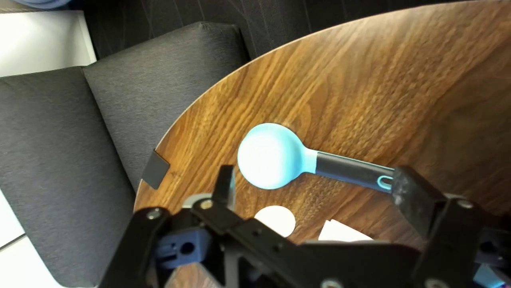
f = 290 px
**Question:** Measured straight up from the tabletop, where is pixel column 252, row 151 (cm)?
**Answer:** It's 2.9 cm up.

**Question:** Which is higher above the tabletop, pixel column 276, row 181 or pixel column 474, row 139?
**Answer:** It's pixel column 276, row 181.

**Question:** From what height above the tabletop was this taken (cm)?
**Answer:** The camera is at 24.3 cm.

